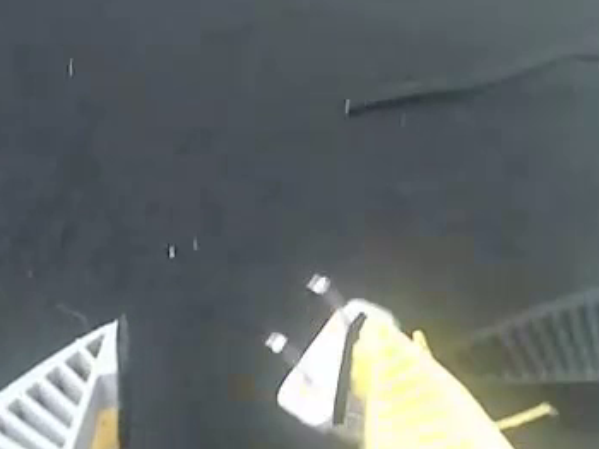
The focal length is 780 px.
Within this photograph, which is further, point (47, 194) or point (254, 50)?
point (254, 50)

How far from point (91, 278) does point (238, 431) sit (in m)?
0.068

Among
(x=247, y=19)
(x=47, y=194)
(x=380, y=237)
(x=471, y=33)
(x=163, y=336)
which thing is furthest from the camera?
(x=471, y=33)

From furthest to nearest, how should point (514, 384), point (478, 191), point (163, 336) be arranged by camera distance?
point (478, 191)
point (163, 336)
point (514, 384)

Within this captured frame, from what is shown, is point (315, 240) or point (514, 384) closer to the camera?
point (514, 384)

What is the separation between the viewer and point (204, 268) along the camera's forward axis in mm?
262

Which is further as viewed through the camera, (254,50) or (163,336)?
(254,50)

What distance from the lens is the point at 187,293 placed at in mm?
254

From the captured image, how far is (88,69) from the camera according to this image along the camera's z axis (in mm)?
306

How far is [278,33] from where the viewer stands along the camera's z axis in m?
0.354

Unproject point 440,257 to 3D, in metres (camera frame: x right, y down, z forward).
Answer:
(0.052, 0.012, 0.296)

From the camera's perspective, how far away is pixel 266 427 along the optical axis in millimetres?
233

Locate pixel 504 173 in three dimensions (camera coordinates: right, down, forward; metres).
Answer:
(0.084, -0.021, 0.334)

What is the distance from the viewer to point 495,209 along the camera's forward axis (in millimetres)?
320

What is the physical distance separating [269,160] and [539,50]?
6.75 inches

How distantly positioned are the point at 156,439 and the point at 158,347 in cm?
3.0

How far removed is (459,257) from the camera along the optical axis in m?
0.299

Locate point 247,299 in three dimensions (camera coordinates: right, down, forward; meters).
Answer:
(-0.017, 0.025, 0.259)

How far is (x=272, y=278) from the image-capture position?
0.268 metres

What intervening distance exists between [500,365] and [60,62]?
21.5cm

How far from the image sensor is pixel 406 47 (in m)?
0.373

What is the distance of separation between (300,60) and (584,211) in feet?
0.437

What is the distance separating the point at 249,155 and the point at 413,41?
120 mm
